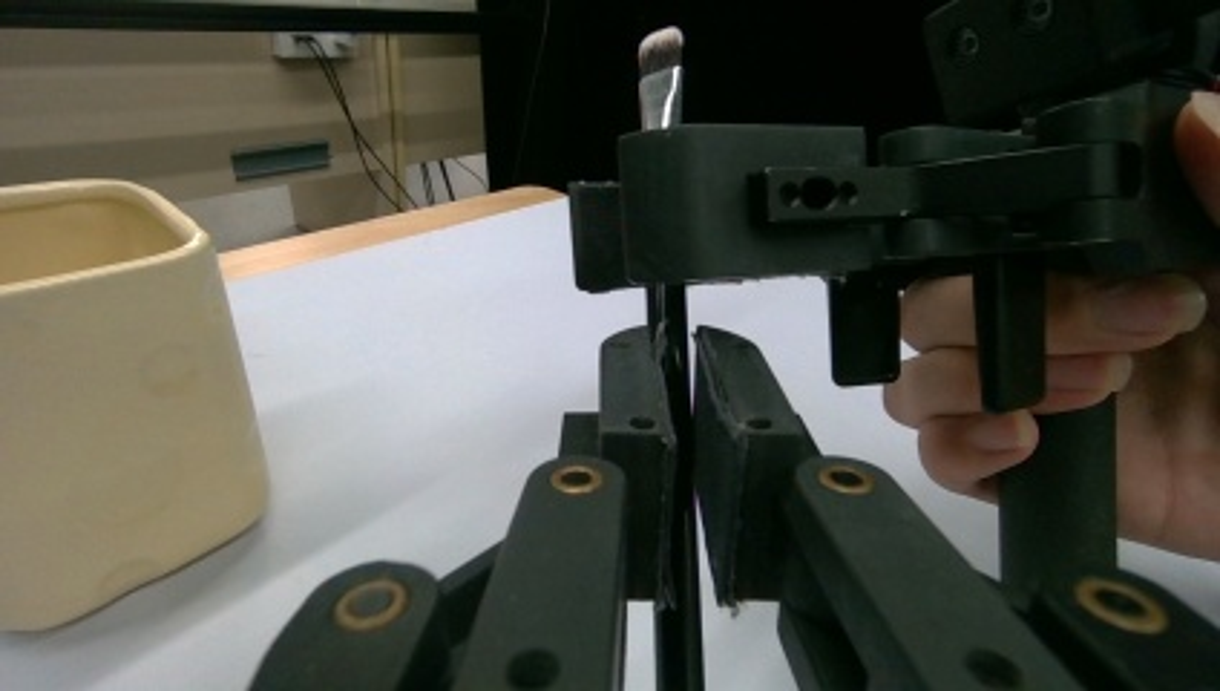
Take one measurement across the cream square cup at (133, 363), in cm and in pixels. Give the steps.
Actual span ≈ 12.7 cm
Edge pixels: (133, 185), (133, 588)
Apparent span = 588 - 185 = 403 px
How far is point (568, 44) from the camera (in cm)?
125.2
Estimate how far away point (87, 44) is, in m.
1.043
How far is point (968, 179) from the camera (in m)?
0.096
